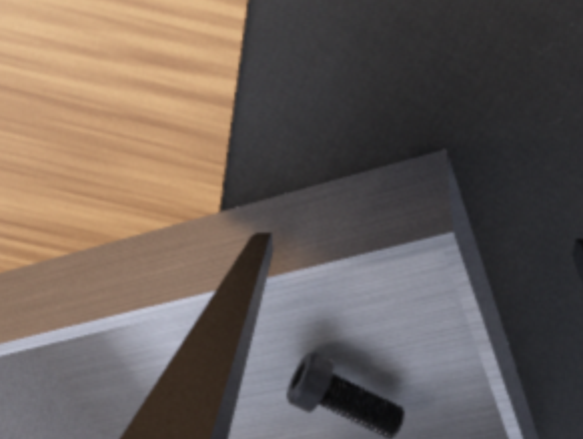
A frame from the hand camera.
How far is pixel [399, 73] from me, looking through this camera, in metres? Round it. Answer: 0.13 m
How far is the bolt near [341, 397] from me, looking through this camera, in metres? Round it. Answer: 0.17 m
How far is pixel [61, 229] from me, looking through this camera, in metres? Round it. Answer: 0.18 m
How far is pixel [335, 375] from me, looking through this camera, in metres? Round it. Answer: 0.17 m
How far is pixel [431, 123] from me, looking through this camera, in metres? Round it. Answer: 0.14 m
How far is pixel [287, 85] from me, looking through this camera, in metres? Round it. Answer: 0.14 m
